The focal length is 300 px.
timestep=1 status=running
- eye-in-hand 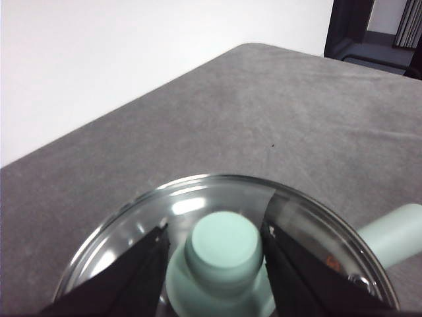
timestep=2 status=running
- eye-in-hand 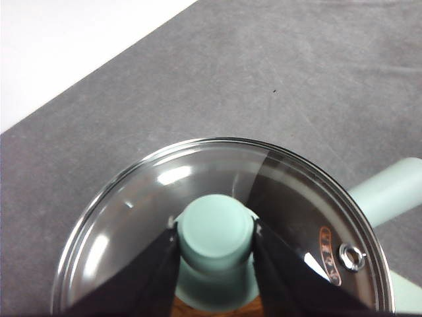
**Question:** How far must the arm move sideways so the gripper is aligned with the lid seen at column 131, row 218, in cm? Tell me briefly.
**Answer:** That's 5.1 cm to the left.

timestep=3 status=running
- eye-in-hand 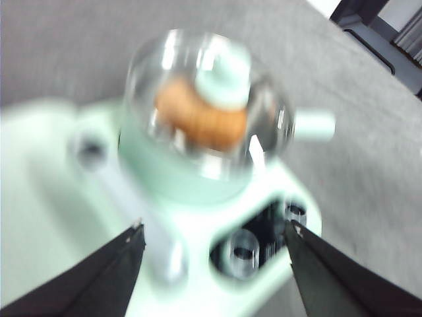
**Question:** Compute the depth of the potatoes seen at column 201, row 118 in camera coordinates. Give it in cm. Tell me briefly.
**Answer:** The potatoes seen at column 201, row 118 sits about 26.4 cm away.

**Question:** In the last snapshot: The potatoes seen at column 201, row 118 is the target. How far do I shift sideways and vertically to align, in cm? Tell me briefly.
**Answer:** Move 1.4 cm to the left and 1.2 cm up.

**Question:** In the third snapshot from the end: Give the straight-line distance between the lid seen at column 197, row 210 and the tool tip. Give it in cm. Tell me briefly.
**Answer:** roughly 7.5 cm

